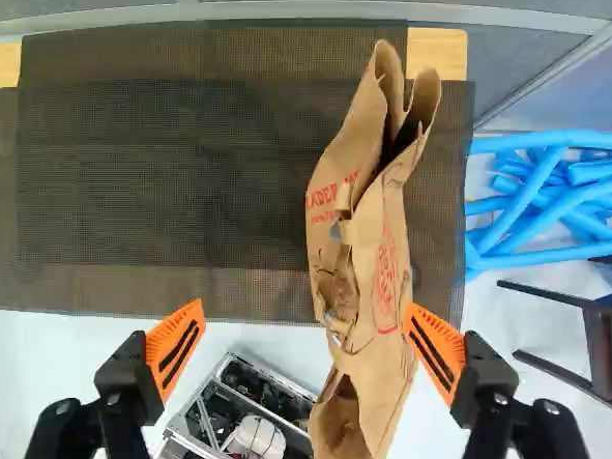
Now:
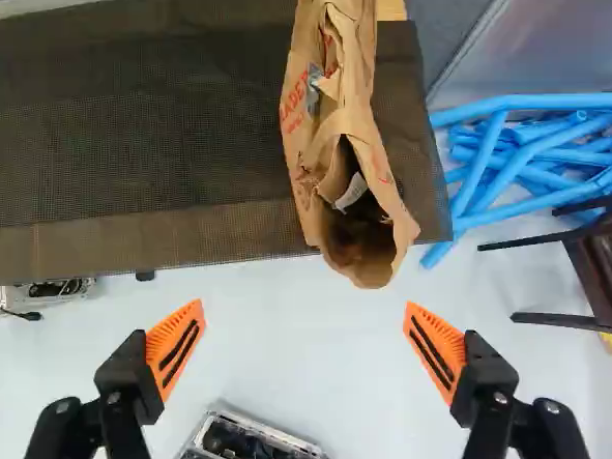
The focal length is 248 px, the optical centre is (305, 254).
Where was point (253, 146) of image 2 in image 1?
[277, 215]
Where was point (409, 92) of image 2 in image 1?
[450, 173]
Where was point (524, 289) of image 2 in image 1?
[533, 332]
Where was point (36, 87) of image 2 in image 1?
[69, 123]
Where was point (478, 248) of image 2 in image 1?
[498, 282]
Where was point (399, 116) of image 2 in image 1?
[432, 200]
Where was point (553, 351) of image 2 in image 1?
[546, 391]
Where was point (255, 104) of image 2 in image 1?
[284, 169]
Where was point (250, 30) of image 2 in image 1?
[288, 80]
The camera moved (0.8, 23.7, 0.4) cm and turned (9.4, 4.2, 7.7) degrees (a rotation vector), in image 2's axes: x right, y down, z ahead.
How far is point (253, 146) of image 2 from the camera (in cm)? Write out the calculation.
Same point in image 1: (277, 215)
Lens distortion: small
Without the rotation = (277, 215) rotated by (-9.4, -4.2, -7.7) degrees = (257, 261)
Parallax in y = 261 − 146 = 115 px
Pixels from centre = 261 − 254 = 7 px
Depth = (focal length × move down − pixels from centre × move ahead) / parallax = (248 × 23.7 − 7 × 0.4) / 115 = (5877.6 − 2.8) / 115 = 5874.8 / 115 = 51.1 cm
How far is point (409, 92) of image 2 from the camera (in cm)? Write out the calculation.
Same point in image 1: (450, 173)
Lens distortion: small
Without the rotation = (450, 173) rotated by (-9.4, -4.2, -7.7) degrees = (413, 202)
Parallax in y = 202 − 92 = 110 px
Pixels from centre = 202 − 254 = -52 px
Depth = (focal length × move down − pixels from centre × move ahead) / parallax = (248 × 23.7 − (-52) × 0.4) / 110 = (5877.6 − (-20.8)) / 110 = 5898.4 / 110 = 53.6 cm
